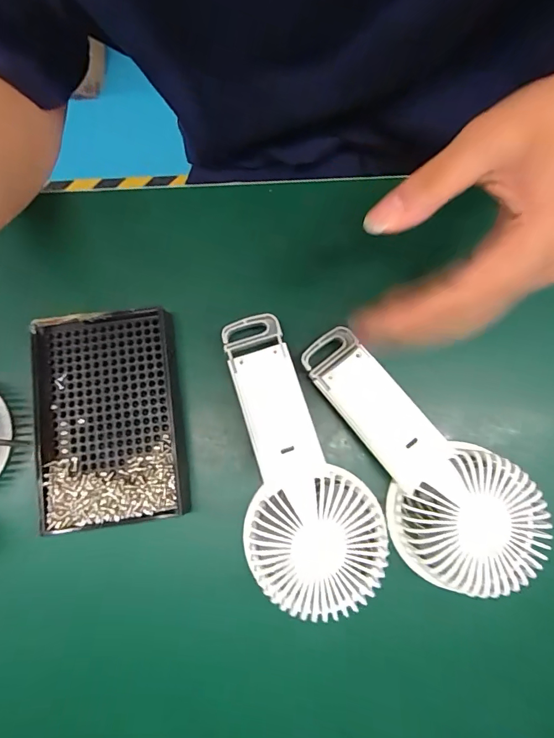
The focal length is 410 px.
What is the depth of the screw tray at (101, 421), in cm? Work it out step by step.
Edge pixels: (110, 313), (110, 526)
True span ≈ 13.9 cm
Span in the image = 526 - 313 = 213 px
Distance = focal length * true span / span in the image = 410 * 13.9 / 213 = 26.8 cm
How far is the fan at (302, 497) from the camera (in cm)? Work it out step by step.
Edge pixels: (272, 314), (304, 620)
True span ≈ 19.1 cm
Span in the image = sqrt((304 - 272)^2 + (620 - 314)^2) = 308 px
Distance = focal length * true span / span in the image = 410 * 19.1 / 308 = 25.4 cm
